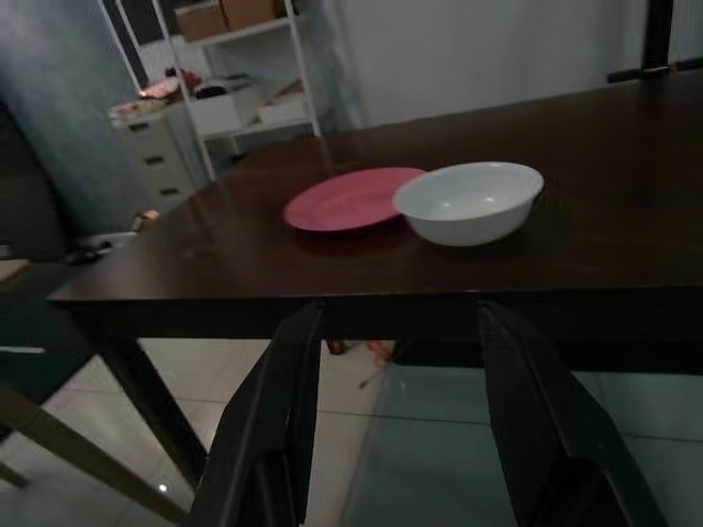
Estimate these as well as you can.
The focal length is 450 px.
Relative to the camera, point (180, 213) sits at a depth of 78.9 cm.
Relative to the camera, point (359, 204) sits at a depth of 59.3 cm.
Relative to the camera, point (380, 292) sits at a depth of 40.1 cm.
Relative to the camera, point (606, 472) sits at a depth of 6.1 cm.
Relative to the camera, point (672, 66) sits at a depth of 84.7 cm.
